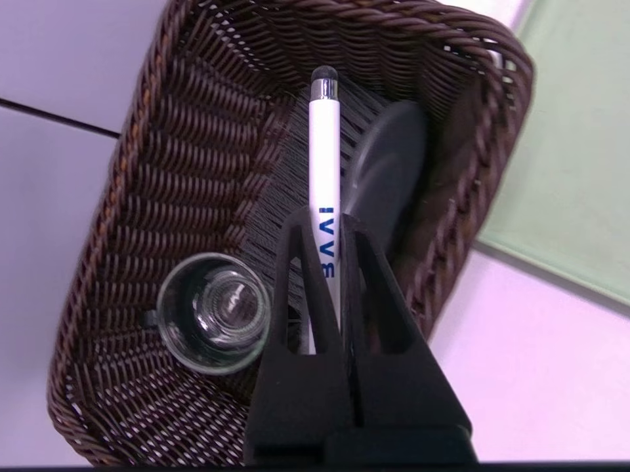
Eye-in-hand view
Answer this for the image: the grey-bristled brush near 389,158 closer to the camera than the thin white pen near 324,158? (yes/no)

no

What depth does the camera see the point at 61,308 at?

Somewhere near 25.8cm.

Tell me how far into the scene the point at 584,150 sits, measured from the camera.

24.7cm.

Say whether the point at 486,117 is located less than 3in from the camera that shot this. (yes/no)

no

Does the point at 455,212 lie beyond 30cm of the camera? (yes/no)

no

